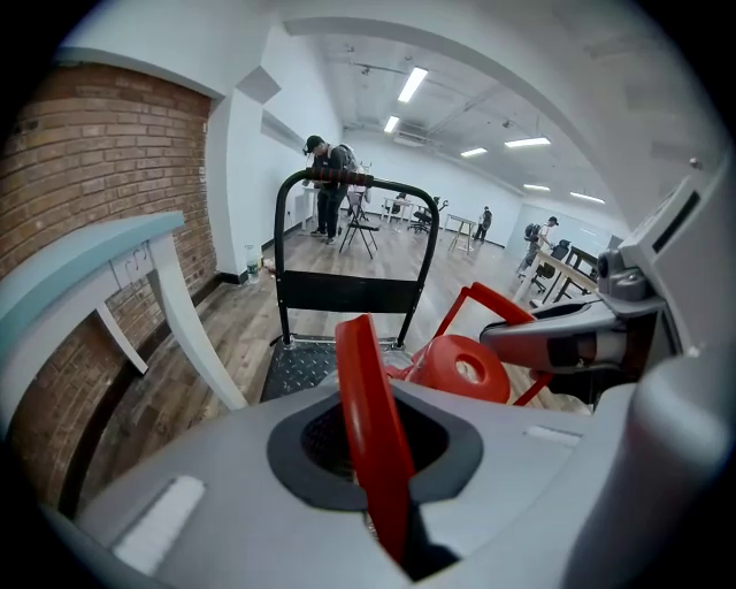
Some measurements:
Query: Find any red handles and give the pixel.
Result: (x=366, y=420)
Query: Compute the depth of pixel (x=250, y=392) in camera coordinates. Answer in a sentence.
Result: Pixel (x=250, y=392) is at a depth of 610 millimeters.
